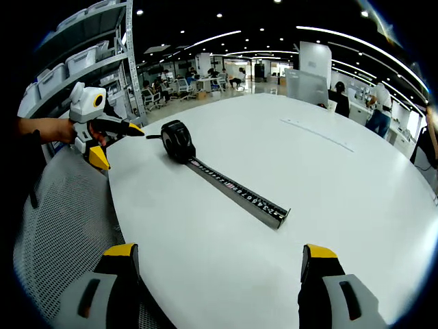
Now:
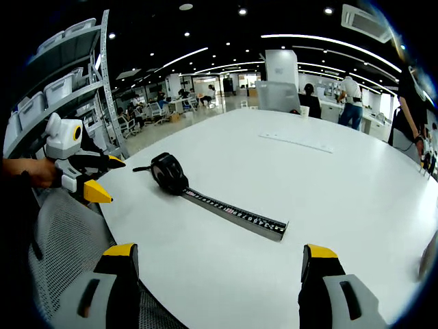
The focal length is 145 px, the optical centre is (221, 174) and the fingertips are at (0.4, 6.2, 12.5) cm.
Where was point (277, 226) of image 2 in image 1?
[277, 211]
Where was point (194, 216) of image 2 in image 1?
[194, 187]
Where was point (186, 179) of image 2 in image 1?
[194, 148]
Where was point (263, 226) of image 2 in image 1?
[261, 208]
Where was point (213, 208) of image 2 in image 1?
[214, 181]
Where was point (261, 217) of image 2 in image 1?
[261, 198]
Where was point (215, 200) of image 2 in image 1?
[217, 173]
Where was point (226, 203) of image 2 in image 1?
[228, 178]
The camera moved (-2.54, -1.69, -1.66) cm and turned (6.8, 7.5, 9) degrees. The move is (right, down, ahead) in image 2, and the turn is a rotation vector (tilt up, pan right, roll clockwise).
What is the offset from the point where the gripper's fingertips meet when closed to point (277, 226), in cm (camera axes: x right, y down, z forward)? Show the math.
In image 1: (277, 211)
Lens distortion: too large to triangulate
Estimated depth ≈ 20.4 cm
Right of the camera ≈ 8.7 cm
Down from the camera ≈ 8.1 cm
From the fingertips = (right, down, depth) − fingertips = (8.7, 8.1, 20.4) − (0.4, 6.2, 12.5) = (8.3, 1.9, 7.9) cm
If I closed now, would that point be between the fingertips? no
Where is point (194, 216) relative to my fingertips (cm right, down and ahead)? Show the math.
In image 1: (194, 187)
Lens distortion: small
With the camera's turn undone = (194, 187) rotated by (-6.8, -7.5, -9) degrees = (177, 211)
Parallax in x = 177 − 194 = -17 px
Pixels from centre = 177 − 221 = -44 px
Depth = (focal length × move right − pixels from centre × move ahead) / parallax = (145 × (-2.54) − (-44) × (-1.66)) / (-17) = (-368.3 − 73.04) / (-17) = -441.34 / (-17) = 26.0 cm
Right of the camera ≈ -5.2 cm
Down from the camera ≈ 8.0 cm
From the fingertips = (right, down, depth) − fingertips = (-5.2, 8.0, 26.0) − (0.4, 6.2, 12.5) = (-5.6, 1.8, 13.5) cm
If I closed now, would that point be between the fingertips? no
